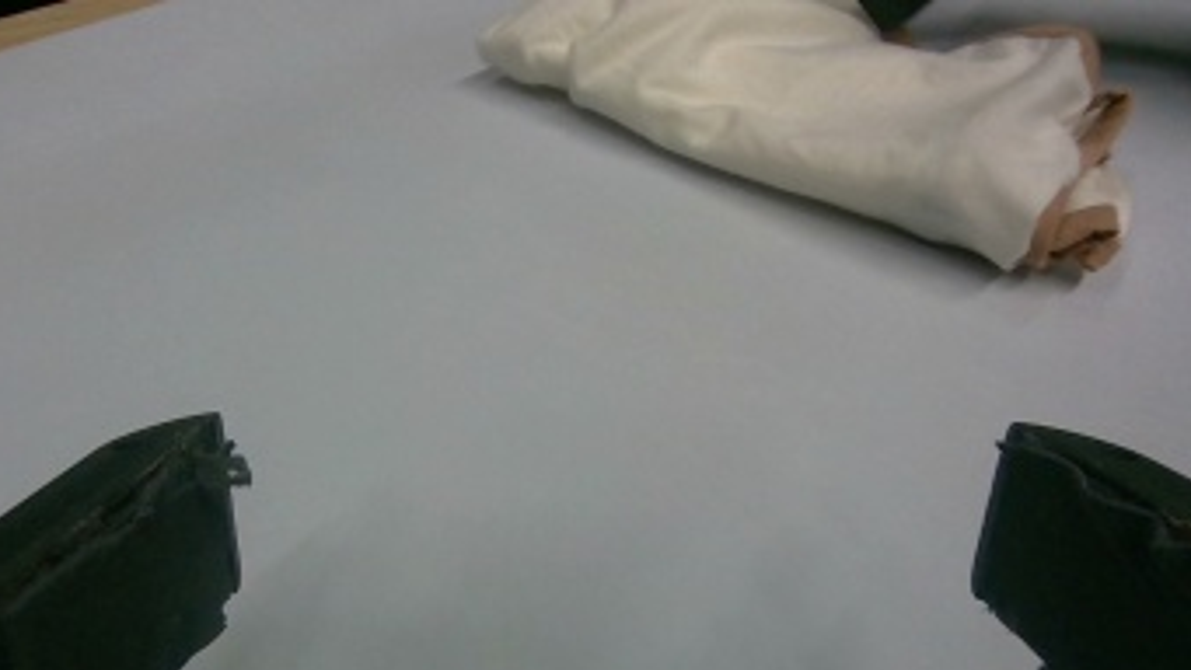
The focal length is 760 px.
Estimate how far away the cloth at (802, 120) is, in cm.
25.0
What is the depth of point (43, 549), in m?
0.062
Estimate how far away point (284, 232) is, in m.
0.234
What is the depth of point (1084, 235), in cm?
21.5
